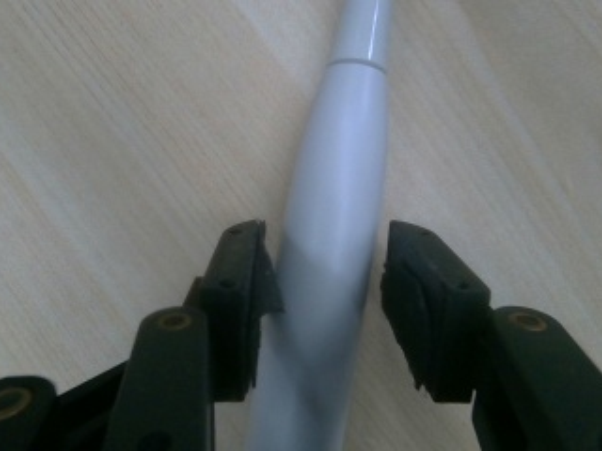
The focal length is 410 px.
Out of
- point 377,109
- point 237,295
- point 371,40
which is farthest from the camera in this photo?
point 371,40

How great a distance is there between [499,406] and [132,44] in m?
0.130

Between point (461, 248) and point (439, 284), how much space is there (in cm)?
5.9

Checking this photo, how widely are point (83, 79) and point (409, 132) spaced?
0.100 m

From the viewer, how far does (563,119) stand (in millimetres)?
128

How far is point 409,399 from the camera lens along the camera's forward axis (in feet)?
0.415

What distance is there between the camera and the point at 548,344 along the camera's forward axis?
6.2cm

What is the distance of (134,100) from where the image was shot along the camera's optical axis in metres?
0.122

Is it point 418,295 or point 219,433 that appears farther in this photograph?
point 219,433

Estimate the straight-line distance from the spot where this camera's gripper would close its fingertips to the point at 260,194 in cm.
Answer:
2.6

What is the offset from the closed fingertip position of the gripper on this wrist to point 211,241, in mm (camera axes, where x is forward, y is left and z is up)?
(11, 32, 2)

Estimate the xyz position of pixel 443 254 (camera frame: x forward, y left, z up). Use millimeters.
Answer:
(82, -28, -6)

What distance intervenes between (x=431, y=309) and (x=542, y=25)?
0.105 m

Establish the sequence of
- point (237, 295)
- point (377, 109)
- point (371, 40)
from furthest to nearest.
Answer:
point (371, 40) → point (377, 109) → point (237, 295)

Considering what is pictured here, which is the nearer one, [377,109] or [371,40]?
[377,109]

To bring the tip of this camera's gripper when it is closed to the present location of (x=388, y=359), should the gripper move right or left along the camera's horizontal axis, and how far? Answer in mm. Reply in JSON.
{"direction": "right", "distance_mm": 22}

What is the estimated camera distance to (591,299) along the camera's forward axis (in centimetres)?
12.9

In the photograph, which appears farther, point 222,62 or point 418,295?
point 222,62

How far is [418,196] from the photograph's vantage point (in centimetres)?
12.6

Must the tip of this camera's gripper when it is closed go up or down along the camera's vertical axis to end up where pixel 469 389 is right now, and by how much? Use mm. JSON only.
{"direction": "down", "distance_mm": 23}

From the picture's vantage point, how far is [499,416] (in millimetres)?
64

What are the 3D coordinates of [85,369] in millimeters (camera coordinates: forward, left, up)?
(122, 66, -44)

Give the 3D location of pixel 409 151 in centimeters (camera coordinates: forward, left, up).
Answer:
(12.6, -3.3, 2.3)

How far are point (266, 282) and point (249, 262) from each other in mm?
11

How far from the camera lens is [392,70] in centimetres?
12.5

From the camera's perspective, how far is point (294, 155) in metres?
0.124
